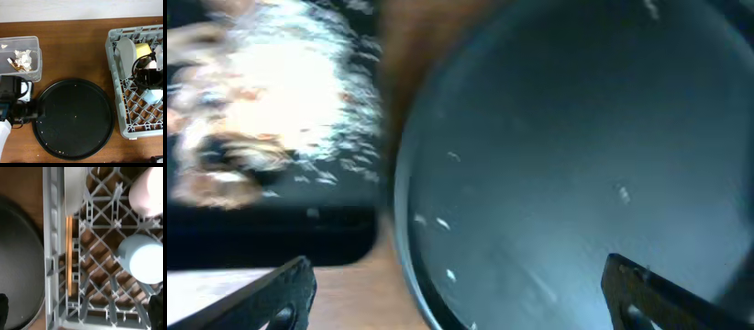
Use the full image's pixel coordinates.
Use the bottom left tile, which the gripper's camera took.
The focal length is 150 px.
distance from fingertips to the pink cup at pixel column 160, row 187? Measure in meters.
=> 0.181
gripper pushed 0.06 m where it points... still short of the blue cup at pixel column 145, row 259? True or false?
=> True.
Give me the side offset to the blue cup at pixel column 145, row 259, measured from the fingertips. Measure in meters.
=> right by 0.093
